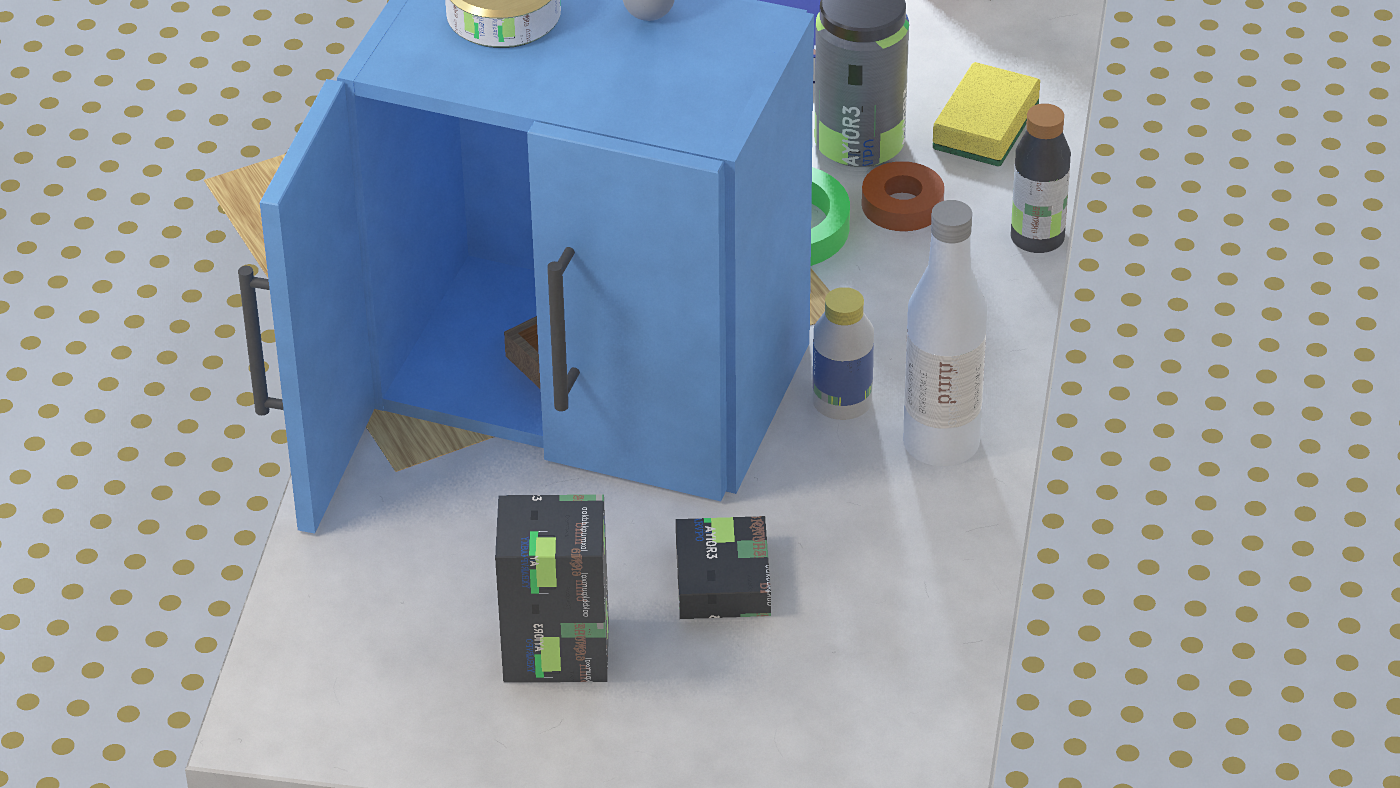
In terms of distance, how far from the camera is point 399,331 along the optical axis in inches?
116.35

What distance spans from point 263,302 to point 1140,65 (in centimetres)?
112.6

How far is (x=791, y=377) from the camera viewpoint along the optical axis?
9.776 ft

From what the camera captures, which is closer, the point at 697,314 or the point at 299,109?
the point at 697,314

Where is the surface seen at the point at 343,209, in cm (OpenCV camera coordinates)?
(-26.5, -13.7, 278.8)

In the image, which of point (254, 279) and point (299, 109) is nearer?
point (254, 279)

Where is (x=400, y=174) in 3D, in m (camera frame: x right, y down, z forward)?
(-0.230, -0.168, 2.878)

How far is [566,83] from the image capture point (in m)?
2.733

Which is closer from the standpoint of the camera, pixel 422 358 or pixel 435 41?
pixel 435 41

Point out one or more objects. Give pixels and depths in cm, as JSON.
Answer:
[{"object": "jar", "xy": [861, 80], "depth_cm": 310.8}, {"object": "bottle", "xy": [945, 346], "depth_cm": 282.4}]

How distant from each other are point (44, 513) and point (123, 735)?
34.5 cm

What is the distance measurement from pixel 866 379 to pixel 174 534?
130.4 cm

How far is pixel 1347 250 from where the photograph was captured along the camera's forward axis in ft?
14.264

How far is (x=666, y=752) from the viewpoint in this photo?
8.839 ft

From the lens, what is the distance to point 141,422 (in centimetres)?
415.3

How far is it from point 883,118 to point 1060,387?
3.582 ft

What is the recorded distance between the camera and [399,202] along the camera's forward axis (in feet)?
9.480

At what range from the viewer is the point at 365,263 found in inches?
112.50
